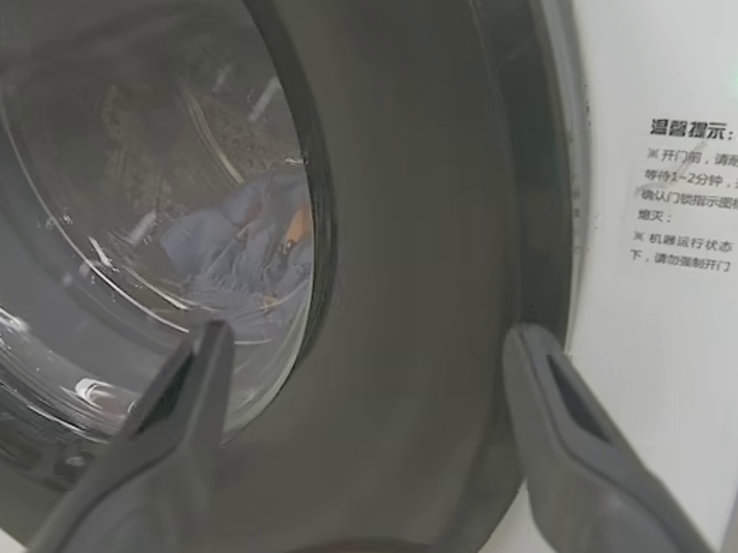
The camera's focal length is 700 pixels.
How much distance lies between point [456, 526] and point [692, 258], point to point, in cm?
11.3 cm

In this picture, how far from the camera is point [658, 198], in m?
0.204 m

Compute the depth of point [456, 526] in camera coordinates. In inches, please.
9.2 in

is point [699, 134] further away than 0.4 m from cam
no

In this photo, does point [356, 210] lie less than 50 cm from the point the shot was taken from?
yes

